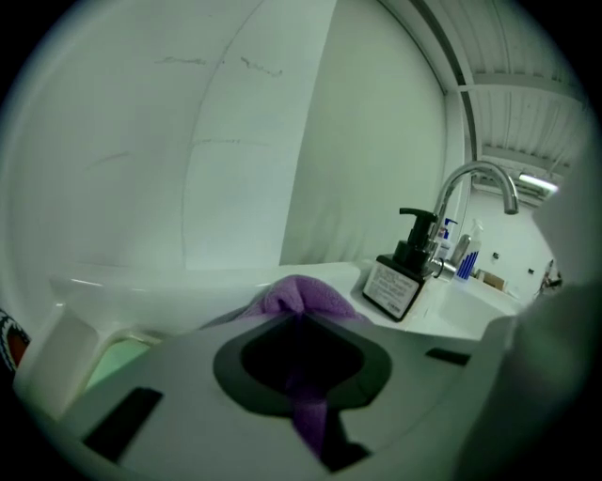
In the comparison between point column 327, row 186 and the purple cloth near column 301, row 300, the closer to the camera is the purple cloth near column 301, row 300.
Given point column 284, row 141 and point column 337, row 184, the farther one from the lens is point column 337, row 184.
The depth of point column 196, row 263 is 11.2 cm.
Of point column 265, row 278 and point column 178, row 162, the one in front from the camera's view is point column 178, row 162.
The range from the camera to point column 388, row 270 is 15.7 cm.
